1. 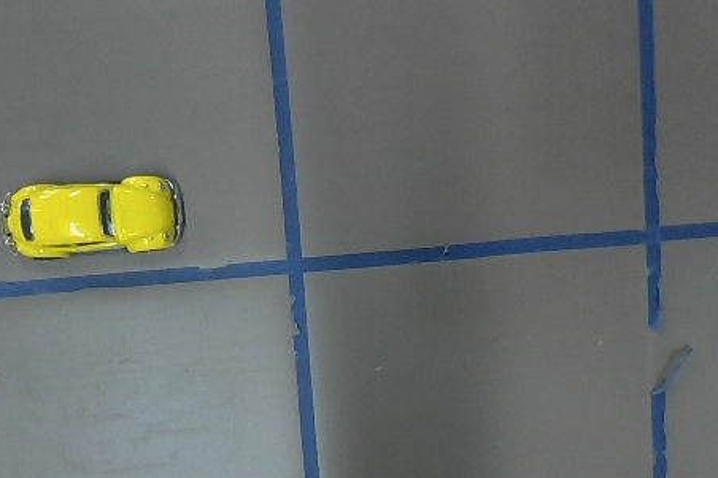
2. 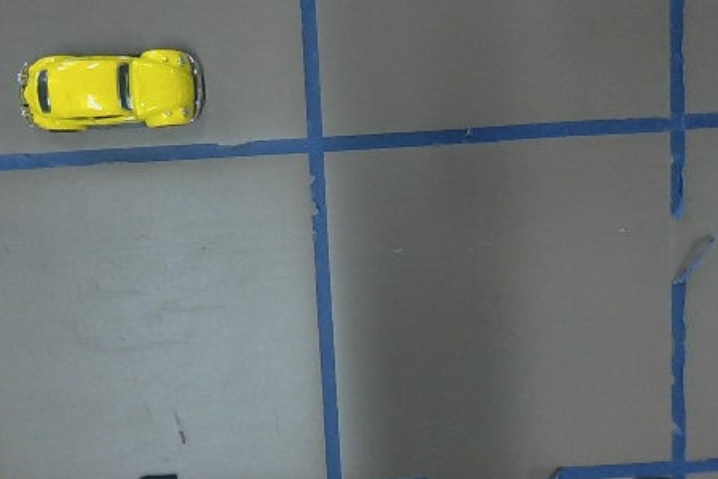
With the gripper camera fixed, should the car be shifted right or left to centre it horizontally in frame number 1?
right
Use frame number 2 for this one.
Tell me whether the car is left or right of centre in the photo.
left
